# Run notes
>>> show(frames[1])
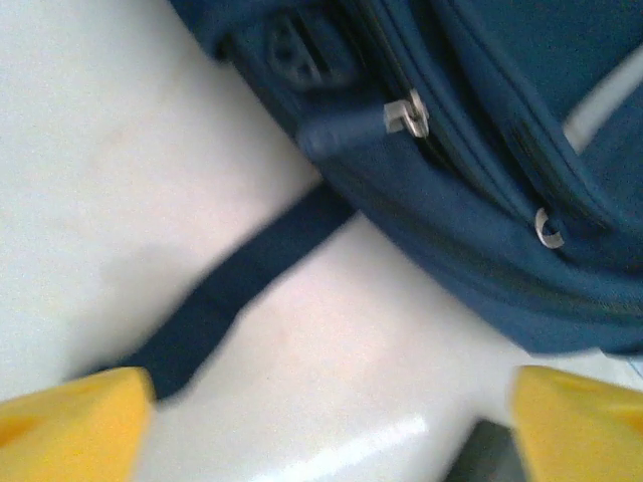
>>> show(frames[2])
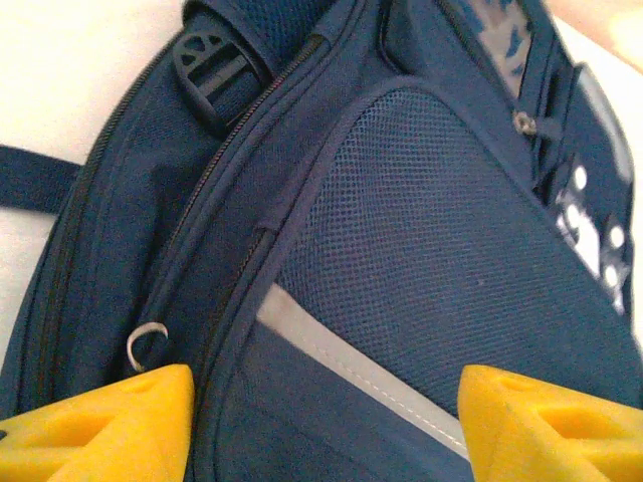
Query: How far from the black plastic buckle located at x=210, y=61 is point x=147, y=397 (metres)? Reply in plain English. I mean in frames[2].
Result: Looks like 0.116m.
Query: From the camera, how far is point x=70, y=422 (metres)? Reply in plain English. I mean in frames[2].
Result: Its depth is about 0.071m.
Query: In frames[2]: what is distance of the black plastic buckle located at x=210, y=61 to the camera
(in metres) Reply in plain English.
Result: I'd say 0.142m.
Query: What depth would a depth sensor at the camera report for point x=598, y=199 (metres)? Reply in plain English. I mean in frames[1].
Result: Approximately 0.134m.
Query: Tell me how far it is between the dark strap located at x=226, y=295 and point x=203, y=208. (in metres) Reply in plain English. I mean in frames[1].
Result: About 0.038m, straight-line.
